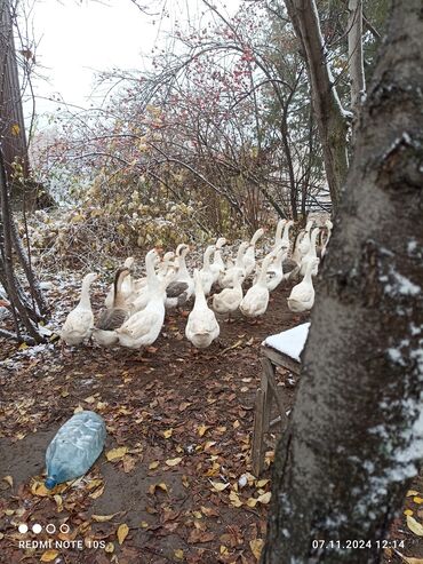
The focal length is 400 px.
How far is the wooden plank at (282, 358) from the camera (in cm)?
230.5
